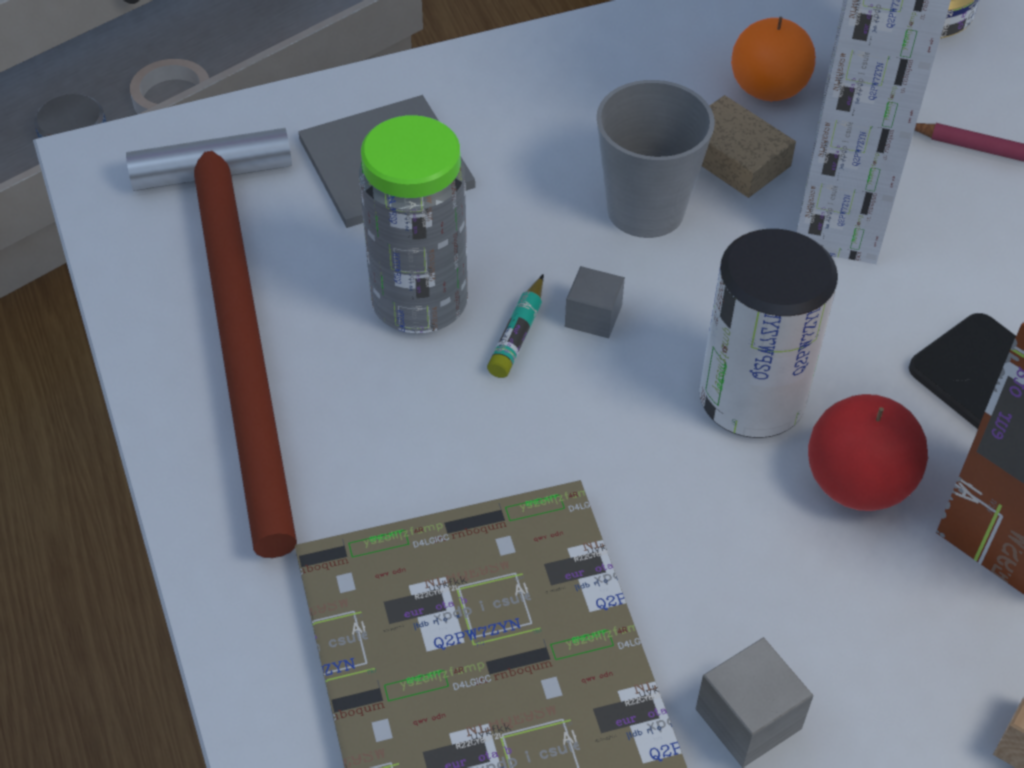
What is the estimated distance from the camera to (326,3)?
2.117 metres

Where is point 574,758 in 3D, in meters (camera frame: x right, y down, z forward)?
(0.032, 0.194, 0.802)

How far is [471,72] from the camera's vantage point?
1153 mm

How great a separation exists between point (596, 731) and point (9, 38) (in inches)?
47.61

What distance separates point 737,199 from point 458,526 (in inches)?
13.19

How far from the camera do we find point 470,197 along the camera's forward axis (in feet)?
3.518

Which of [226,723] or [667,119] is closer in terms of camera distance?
[226,723]

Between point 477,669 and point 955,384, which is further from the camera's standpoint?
point 955,384

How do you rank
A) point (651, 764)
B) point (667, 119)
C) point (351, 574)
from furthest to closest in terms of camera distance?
point (667, 119) > point (351, 574) > point (651, 764)

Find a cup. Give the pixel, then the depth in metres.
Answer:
(654, 131), 1.049 metres

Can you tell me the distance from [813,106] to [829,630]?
0.435 m

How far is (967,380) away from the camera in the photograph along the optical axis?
0.965 meters

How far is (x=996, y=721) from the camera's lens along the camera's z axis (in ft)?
2.728

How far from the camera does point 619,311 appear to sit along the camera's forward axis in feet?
3.300

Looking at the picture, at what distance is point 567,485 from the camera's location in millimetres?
908

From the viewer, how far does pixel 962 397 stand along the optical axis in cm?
95.7

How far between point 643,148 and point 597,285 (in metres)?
0.129

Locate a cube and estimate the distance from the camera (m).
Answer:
(594, 302), 0.974 m

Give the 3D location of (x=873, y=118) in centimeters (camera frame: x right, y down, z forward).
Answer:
(21.9, -16.1, 94.2)
